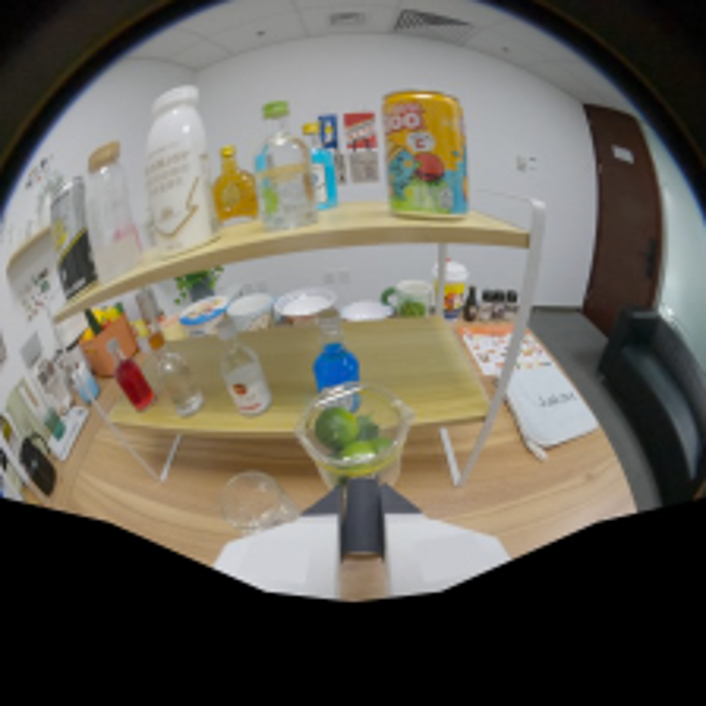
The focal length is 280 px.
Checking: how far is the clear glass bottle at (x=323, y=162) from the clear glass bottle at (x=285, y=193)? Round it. 11 cm
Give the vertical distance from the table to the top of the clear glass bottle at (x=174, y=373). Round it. 24 cm
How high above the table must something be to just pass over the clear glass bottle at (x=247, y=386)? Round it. 24 cm
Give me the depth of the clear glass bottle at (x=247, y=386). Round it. 24 cm
